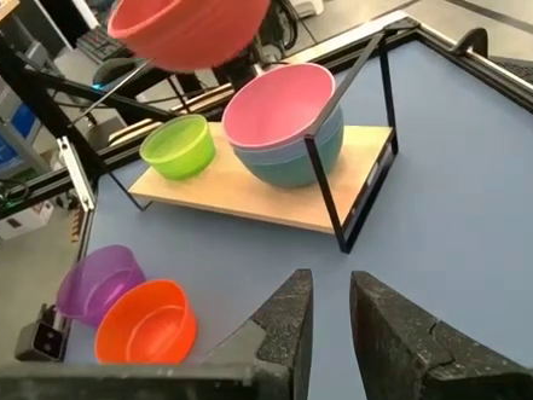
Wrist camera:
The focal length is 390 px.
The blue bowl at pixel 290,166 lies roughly 35 cm from the fingertips.
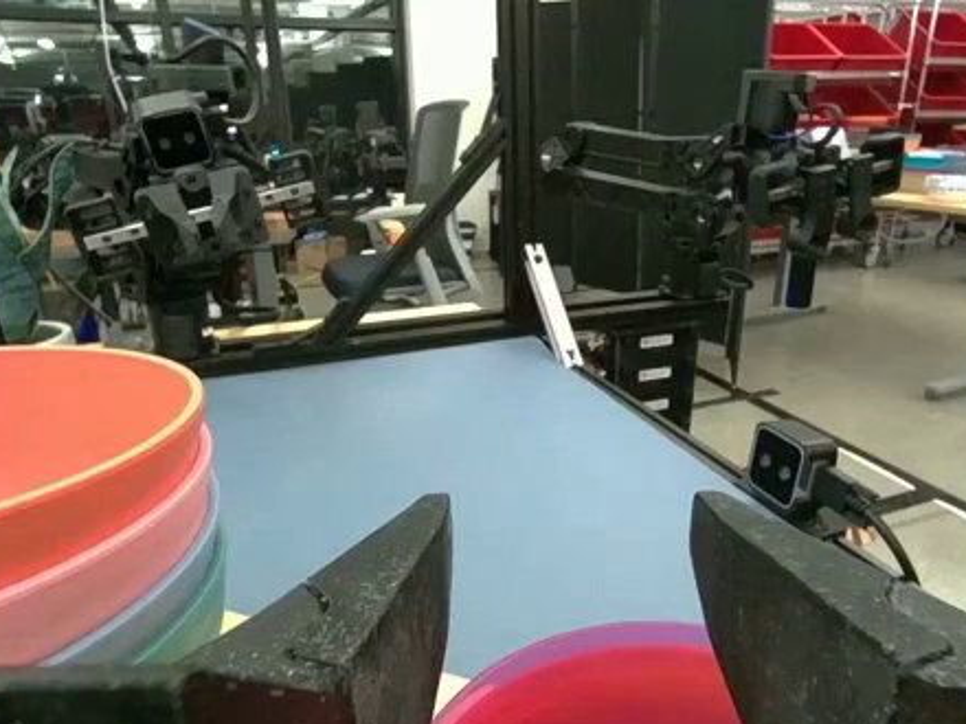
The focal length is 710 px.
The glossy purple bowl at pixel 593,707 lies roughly 9 cm from the fingertips.
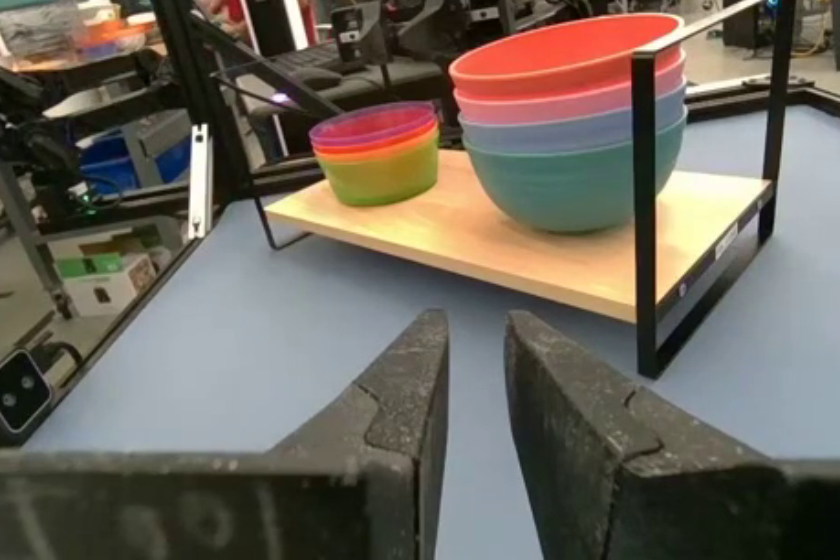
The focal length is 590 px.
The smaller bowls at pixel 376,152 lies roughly 42 cm from the fingertips.
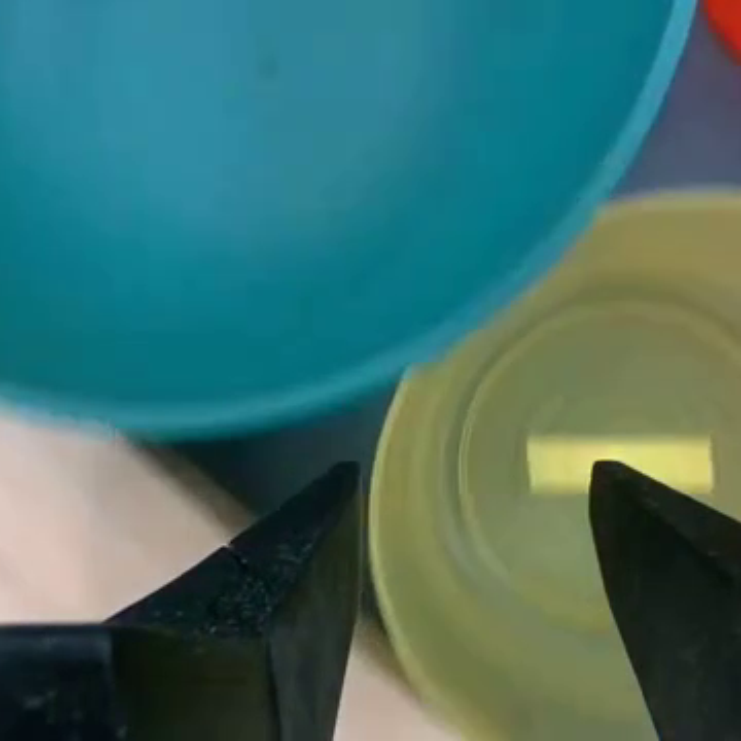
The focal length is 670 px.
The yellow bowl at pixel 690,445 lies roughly 6 cm from the fingertips.
